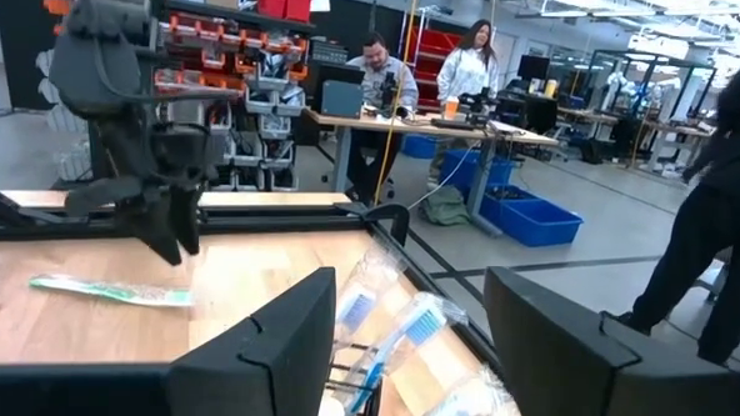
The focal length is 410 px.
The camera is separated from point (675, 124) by 5.0 meters.
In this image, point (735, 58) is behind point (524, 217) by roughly 2.0 meters.
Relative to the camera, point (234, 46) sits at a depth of 2.0 meters.
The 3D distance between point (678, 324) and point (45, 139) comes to 4.6 meters.
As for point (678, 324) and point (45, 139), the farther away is point (45, 139).
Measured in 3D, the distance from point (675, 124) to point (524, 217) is 3.6 meters.
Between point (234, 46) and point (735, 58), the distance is 6.1 meters.
